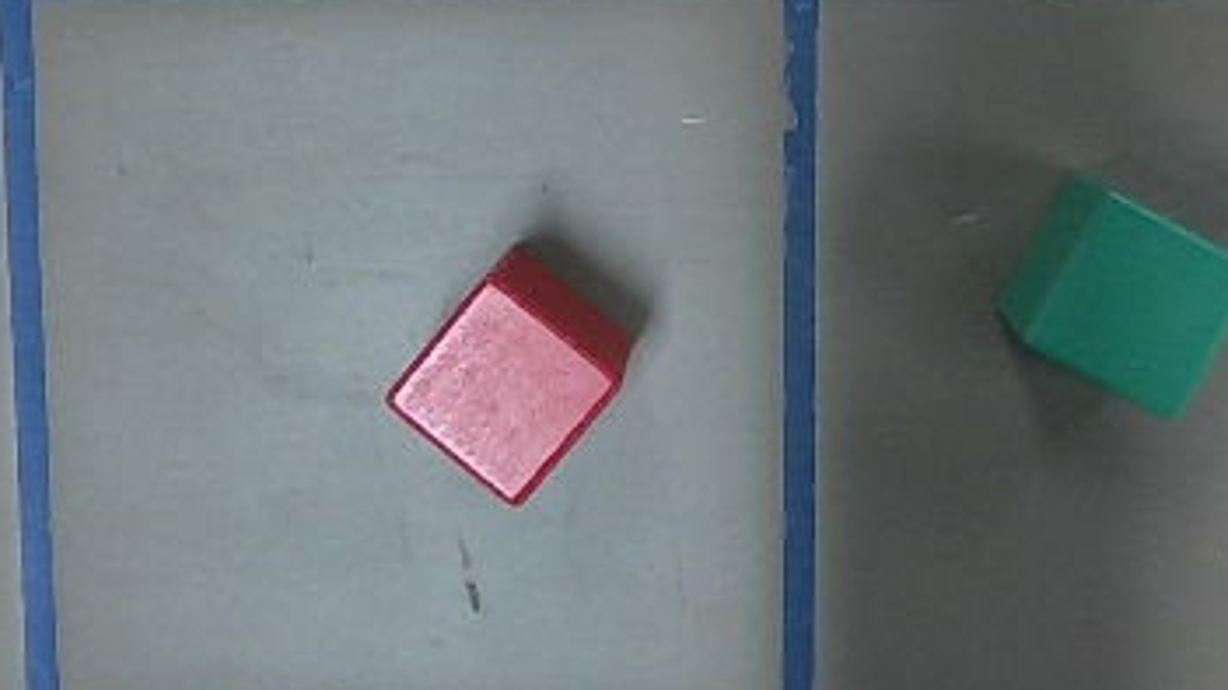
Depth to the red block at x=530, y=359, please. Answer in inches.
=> Around 17.8 in.
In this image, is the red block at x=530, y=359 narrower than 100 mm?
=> Yep.
